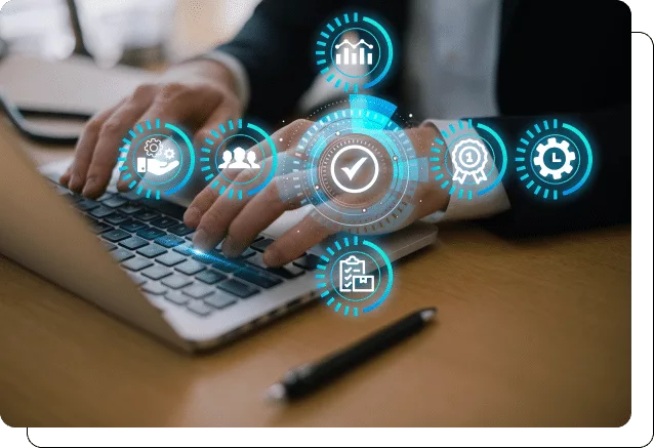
camera to the black pen distance pls
Report lengths in meters. -> 0.514
Tell me how wide the black pen is. Report lengths in meters. -> 0.012
Edge to edge, how wide is the white shirt cuff near (477, 202)? Report lengths in meters. -> 0.087
Find the real distance, not the image one, between the white shirt cuff near (477, 202) and the laptop keyboard near (174, 254). Report lengths in meters. -> 0.247
